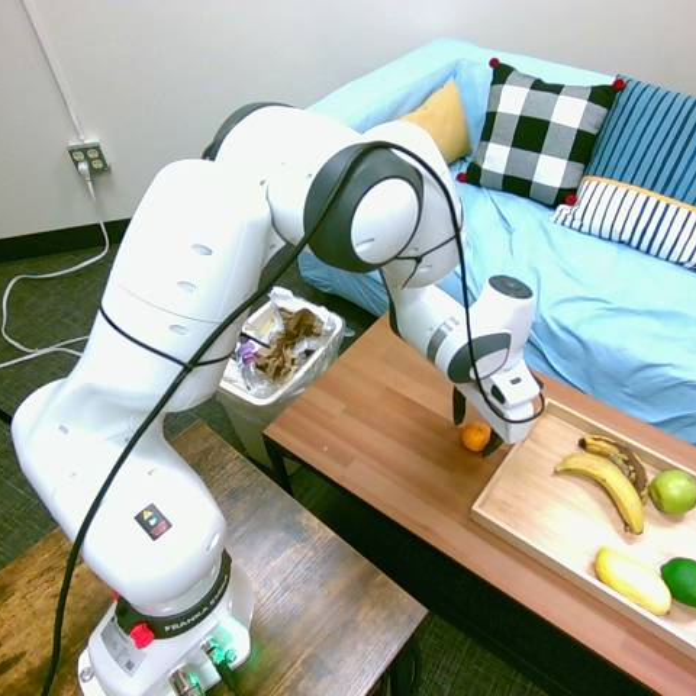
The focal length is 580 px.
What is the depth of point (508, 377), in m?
0.92
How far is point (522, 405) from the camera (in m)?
0.92
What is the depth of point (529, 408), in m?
0.93
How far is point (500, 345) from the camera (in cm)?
82.6
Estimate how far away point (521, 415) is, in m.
0.92
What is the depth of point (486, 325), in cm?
82.4
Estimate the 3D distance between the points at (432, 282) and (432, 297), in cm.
22.7
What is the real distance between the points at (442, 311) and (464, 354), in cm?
8.0
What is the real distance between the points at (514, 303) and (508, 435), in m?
0.24
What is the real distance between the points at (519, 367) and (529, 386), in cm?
3.5
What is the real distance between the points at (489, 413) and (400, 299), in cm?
28.4
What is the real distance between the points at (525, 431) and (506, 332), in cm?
19.9
